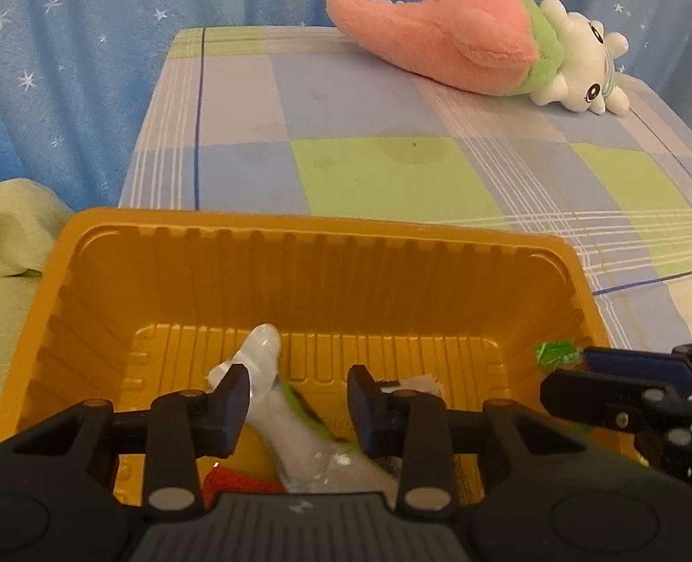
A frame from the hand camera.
Query: How far is the yellow plastic tray at (311, 260) away from the candy at (555, 351)?
Result: 119 mm
Query: Estimate the camera's range to point (448, 88).
Result: 428 mm
Query: What's the camera's distance to the yellow plastic tray at (311, 260)?
Result: 209 mm
Query: Need depth of the candy at (555, 351) from the camera.
Result: 157 mm
Query: What's the camera's distance to point (305, 14)?
Result: 529 mm
Query: Estimate the camera's range to point (425, 14).
Result: 368 mm
Query: Find the depth of point (381, 100).
Result: 393 mm
